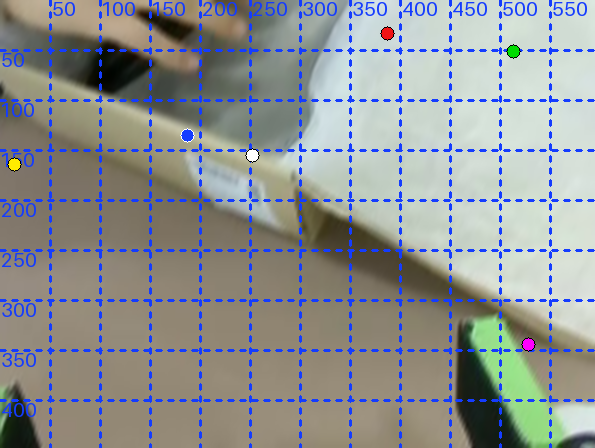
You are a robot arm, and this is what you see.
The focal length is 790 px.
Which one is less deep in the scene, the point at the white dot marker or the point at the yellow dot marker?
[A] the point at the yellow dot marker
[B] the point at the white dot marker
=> B
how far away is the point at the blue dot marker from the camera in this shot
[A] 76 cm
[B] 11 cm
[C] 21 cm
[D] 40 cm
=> D
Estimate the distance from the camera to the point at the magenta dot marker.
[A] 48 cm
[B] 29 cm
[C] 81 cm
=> A
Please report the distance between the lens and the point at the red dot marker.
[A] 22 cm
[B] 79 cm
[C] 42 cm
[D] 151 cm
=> C
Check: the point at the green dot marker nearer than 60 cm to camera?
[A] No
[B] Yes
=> B
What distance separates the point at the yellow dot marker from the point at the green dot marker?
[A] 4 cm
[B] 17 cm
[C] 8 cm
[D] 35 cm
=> D
